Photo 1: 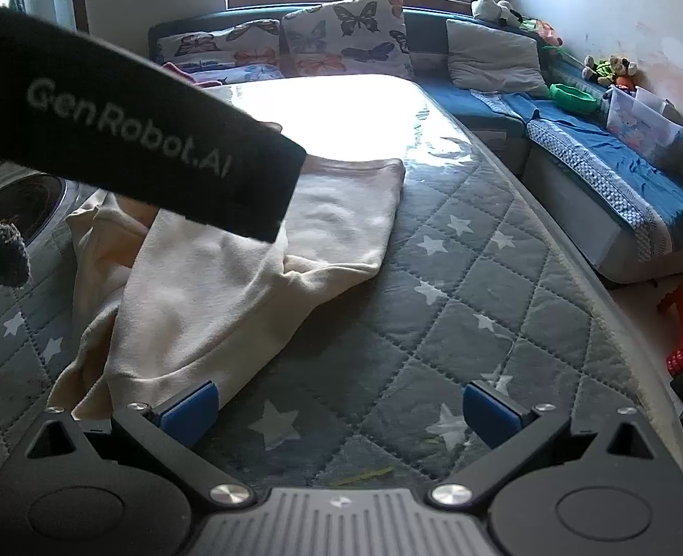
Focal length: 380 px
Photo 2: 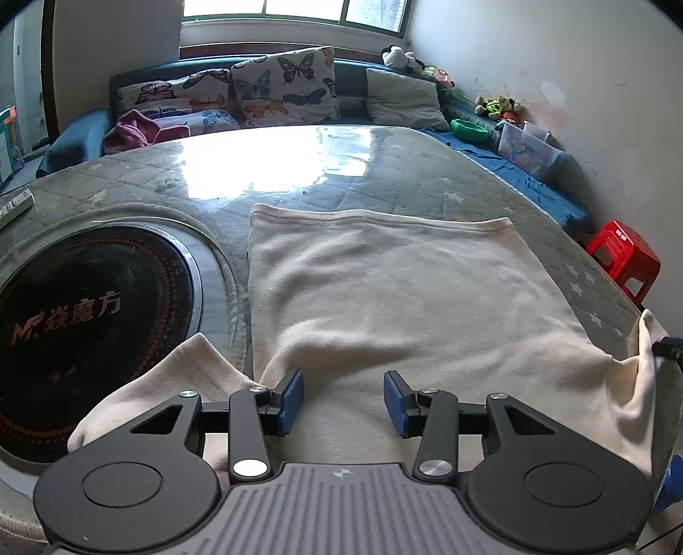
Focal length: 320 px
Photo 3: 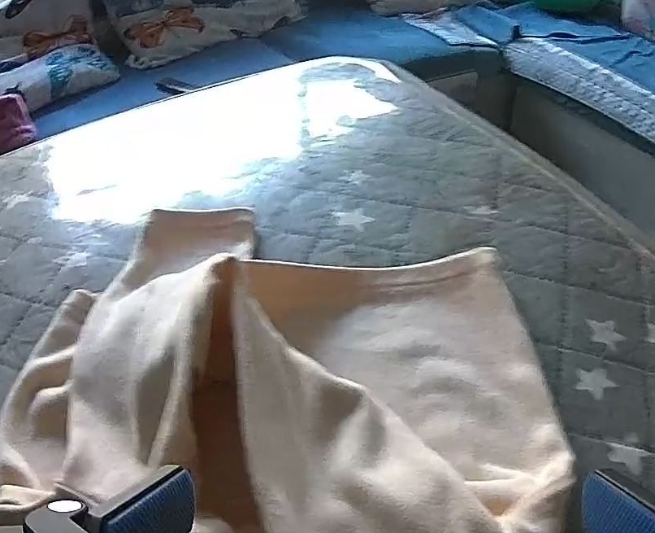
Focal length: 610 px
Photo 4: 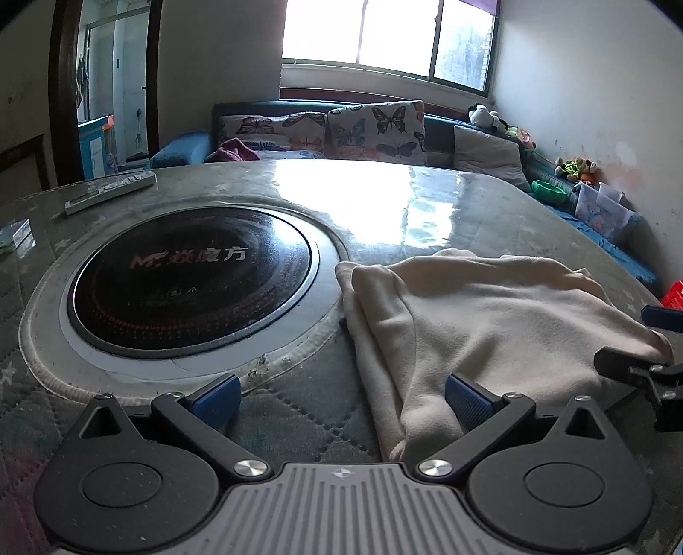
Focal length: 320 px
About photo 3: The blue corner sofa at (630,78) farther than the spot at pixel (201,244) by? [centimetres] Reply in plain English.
Roughly 102.2 cm.

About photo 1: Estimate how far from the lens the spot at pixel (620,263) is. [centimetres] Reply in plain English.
Close to 111.9 cm.

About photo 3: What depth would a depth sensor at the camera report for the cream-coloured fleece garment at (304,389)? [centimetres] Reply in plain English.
I'd say 26.7 cm.

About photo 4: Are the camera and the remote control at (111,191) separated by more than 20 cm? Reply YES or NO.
YES.

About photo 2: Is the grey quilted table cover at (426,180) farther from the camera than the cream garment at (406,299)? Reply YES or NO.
YES.

